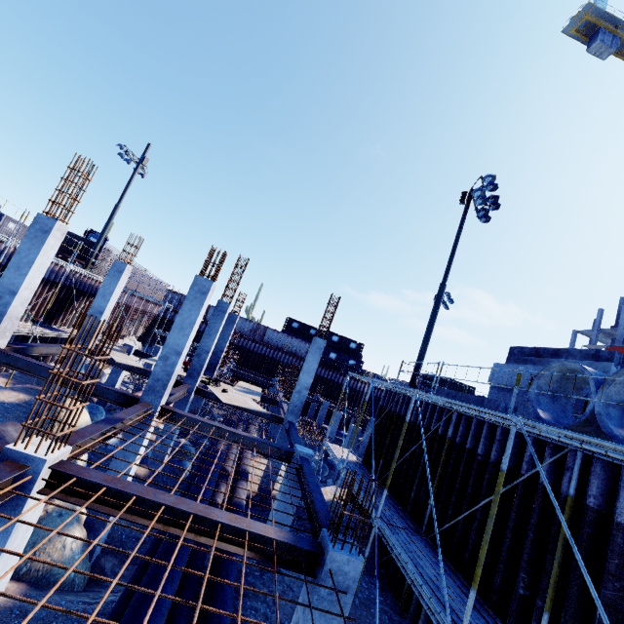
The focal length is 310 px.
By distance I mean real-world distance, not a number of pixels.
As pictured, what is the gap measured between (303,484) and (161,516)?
4.17 meters

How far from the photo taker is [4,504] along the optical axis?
4336 mm

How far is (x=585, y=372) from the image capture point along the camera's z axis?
286 inches

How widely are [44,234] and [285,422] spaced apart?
11.5 m

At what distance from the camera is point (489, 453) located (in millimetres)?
8445

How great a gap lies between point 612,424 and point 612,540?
2305 millimetres

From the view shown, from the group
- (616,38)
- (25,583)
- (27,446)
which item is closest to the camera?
(27,446)

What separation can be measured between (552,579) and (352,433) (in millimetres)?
14749

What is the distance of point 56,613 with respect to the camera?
21.6 ft

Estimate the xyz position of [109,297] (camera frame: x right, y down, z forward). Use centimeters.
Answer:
(-919, -64, 1417)

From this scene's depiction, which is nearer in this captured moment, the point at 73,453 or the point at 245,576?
the point at 73,453

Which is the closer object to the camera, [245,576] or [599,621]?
[599,621]

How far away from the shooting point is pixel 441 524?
9.10 meters

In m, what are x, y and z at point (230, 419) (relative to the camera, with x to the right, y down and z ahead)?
(-5.02, 6.65, 19.25)

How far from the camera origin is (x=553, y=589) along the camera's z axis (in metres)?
5.63

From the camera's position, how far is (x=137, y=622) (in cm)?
495

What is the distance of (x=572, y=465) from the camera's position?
623 centimetres

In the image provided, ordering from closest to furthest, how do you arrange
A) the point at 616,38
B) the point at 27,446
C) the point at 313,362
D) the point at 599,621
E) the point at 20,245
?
the point at 27,446
the point at 599,621
the point at 20,245
the point at 313,362
the point at 616,38

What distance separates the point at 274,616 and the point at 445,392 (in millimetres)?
9749

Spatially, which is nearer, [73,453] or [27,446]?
[27,446]

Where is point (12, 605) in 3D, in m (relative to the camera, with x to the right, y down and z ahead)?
(-6.30, 6.18, 6.56)

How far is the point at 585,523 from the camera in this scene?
18.5ft

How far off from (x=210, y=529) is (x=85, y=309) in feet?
78.3
